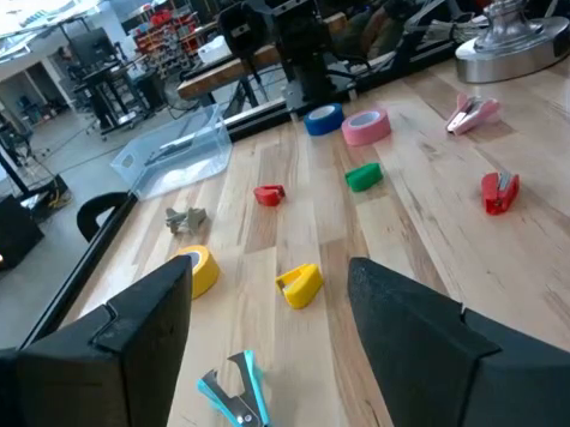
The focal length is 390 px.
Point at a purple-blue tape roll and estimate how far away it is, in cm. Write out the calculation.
Position in the image: (323, 120)
Endpoints: (307, 126), (342, 112)
Apparent size = √((342 - 307)² + (126 - 112)²) = 38 px
Actual size ≈ 5.8 cm
Distance from the camera = focal length × actual size / apparent size = 390 × 5.8 / 38 = 59.5 cm
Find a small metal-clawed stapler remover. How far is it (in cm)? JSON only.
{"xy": [243, 408], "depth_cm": 25.3}
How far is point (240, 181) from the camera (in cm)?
59.2
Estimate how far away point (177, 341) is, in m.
0.088
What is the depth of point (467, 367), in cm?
6.1
